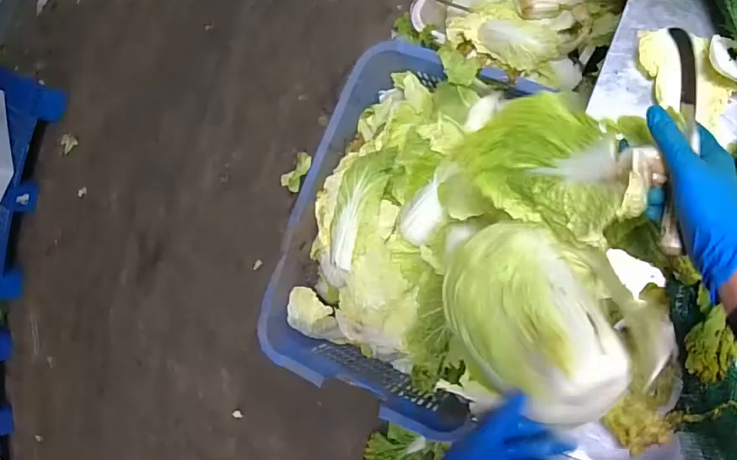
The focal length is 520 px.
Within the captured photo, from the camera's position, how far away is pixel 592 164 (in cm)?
41.2

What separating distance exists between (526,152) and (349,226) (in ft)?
1.295

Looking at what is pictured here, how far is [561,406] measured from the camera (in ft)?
1.271

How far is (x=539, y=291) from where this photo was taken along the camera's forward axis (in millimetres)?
431

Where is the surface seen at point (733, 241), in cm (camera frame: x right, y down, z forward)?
(24.3, 0.3, 28.6)

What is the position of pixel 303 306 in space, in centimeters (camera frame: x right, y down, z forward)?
(-11.6, 12.9, 89.9)

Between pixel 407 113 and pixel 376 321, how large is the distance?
365 mm

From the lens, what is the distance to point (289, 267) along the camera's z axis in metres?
0.908

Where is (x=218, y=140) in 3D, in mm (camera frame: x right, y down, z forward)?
(-508, -294, 1648)

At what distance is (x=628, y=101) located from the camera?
0.519 m

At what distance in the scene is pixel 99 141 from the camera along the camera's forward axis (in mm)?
1838

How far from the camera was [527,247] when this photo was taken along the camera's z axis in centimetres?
47.0

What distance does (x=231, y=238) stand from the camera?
159.8 cm

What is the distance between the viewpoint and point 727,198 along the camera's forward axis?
30.4 centimetres

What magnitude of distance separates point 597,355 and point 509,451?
5.70 inches
